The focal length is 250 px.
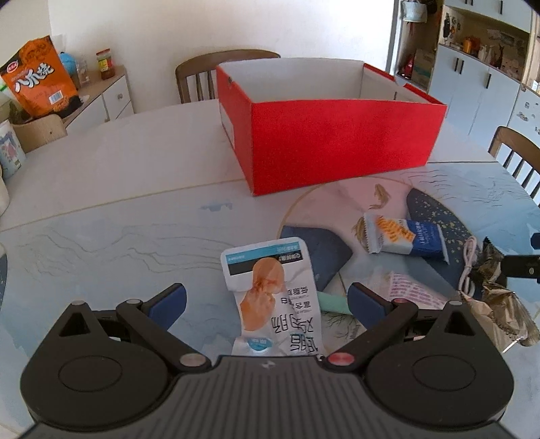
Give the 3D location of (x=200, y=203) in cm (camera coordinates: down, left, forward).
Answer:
(-2.4, 7.4, 27.4)

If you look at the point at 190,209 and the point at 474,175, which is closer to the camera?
the point at 190,209

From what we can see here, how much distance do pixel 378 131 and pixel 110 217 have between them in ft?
1.079

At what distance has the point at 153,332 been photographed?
0.070 metres

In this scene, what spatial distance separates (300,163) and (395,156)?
0.144m

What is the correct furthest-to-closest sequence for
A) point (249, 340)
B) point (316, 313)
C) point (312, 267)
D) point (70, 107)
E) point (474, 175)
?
1. point (70, 107)
2. point (474, 175)
3. point (312, 267)
4. point (316, 313)
5. point (249, 340)

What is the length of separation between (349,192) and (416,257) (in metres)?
0.110

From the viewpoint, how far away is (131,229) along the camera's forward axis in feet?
0.812

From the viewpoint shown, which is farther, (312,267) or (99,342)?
(312,267)

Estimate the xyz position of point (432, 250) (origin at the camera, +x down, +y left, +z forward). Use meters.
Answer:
(0.026, -0.164, 0.211)

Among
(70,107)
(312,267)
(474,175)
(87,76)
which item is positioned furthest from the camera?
(87,76)

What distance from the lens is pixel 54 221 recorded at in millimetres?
256

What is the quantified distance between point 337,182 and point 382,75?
0.802ft

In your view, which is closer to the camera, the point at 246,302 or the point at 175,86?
the point at 246,302

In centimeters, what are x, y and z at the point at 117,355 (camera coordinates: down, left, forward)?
(3.6, 4.1, 5.4)

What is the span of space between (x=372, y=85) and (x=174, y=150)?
367 mm

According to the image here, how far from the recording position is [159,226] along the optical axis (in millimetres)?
250

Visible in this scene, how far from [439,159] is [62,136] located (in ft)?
2.730

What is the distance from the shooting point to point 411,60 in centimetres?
201.1

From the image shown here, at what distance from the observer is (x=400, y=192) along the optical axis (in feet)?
0.949

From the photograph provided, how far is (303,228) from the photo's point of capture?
248 mm

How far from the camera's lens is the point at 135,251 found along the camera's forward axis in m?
0.228

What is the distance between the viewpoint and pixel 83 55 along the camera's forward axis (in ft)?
2.328
